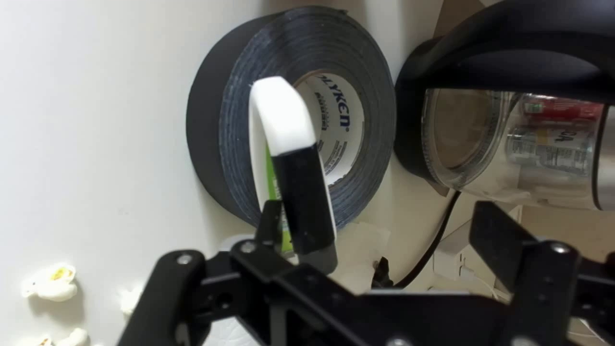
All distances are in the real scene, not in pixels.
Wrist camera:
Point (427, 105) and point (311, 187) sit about 205 mm from each other.
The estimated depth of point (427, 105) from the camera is 311 mm.
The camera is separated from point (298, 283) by 90 mm.
